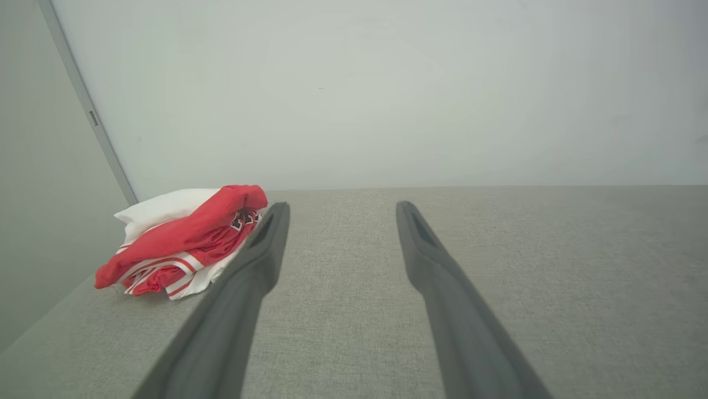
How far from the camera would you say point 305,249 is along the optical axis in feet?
1.114

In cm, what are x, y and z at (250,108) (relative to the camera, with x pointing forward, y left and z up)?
(65.0, 24.7, 20.4)

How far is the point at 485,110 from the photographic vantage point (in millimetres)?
589

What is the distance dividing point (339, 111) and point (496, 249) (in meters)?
0.456

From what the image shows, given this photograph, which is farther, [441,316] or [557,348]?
[557,348]

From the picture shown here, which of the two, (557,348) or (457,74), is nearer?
(557,348)

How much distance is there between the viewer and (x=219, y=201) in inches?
12.04

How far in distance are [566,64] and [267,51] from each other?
631 millimetres

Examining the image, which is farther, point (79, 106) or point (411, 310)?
point (79, 106)

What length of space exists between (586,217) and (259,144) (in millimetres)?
668

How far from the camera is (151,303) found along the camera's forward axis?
11.22 inches

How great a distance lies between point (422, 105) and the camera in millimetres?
600

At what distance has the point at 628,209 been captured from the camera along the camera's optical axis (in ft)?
1.177

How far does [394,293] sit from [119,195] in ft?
2.925

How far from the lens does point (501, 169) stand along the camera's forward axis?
0.645 metres

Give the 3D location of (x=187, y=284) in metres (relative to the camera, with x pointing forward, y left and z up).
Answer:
(0.284, 0.177, -0.098)

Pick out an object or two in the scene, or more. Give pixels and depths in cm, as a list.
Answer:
- pale wall (388, 83): 58.8 cm

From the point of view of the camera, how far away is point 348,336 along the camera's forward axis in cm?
23.0
